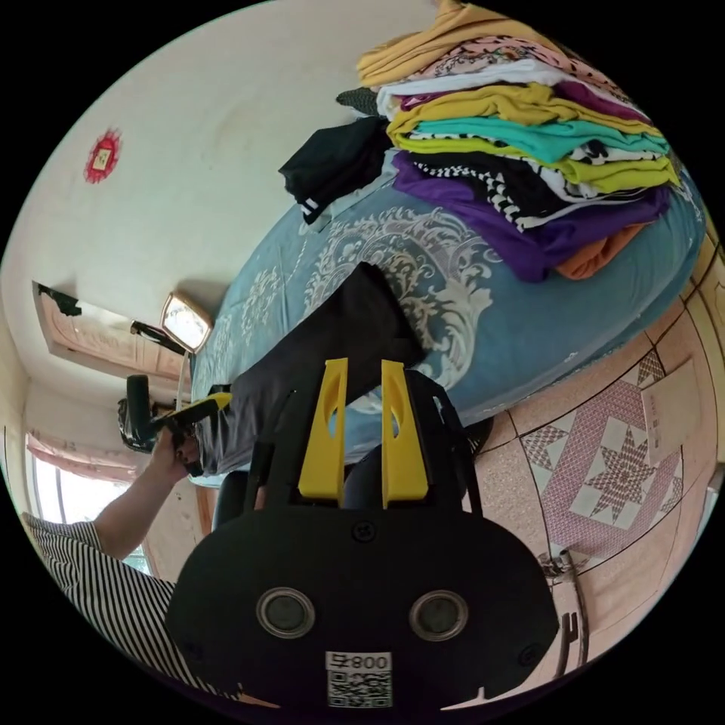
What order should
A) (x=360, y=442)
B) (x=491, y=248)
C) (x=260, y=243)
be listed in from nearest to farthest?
(x=491, y=248) → (x=360, y=442) → (x=260, y=243)

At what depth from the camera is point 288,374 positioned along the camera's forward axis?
0.509 meters

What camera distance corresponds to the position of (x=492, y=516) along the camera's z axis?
0.693m

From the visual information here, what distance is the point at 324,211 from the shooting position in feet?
1.834

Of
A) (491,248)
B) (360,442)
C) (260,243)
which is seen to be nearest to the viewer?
(491,248)

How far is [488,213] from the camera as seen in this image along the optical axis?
22.0cm

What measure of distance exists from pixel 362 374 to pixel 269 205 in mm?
1129

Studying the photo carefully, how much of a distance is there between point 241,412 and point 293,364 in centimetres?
33.6

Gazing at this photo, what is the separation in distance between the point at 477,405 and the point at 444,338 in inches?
4.65

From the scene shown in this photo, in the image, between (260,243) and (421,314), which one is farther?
(260,243)

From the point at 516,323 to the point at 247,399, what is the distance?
73.2 centimetres

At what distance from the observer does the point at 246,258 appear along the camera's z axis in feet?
3.648

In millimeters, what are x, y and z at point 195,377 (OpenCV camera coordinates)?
(-1413, 53, 1427)

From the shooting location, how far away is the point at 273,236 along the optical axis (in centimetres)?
92.5

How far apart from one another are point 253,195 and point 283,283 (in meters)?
0.658

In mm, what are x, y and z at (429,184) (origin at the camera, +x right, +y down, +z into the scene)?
(119, -353, 304)

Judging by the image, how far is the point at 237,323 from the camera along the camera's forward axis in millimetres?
940

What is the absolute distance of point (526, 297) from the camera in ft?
0.749

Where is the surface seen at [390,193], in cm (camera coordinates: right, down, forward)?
(6.3, -47.1, 45.3)

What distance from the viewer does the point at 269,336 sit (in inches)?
25.79

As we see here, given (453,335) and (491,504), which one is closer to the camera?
(453,335)

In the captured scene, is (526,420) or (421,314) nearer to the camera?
(421,314)

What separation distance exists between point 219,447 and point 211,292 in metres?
1.131
